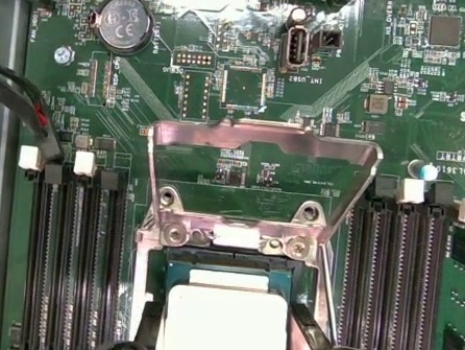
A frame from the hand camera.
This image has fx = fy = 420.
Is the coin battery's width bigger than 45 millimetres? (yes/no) No.
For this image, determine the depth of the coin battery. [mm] 154 millimetres.
